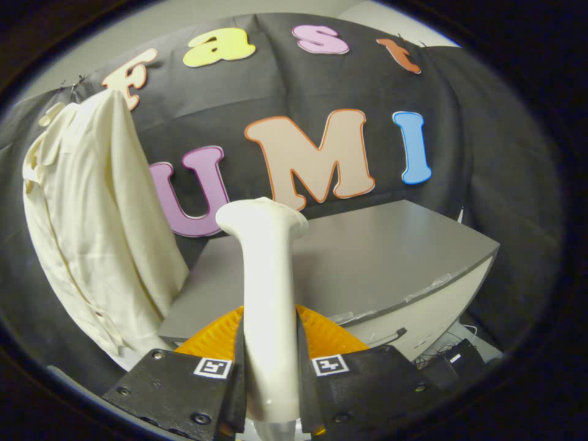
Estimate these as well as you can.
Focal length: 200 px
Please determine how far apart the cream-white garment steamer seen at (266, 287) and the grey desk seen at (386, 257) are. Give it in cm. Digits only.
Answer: 21.4
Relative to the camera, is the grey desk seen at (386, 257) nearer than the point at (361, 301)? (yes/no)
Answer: no
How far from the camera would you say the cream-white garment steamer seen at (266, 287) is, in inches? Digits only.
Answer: 5.1
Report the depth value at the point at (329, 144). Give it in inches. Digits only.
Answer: 21.7
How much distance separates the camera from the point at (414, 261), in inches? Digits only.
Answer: 9.8
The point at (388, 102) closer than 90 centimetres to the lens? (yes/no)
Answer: yes
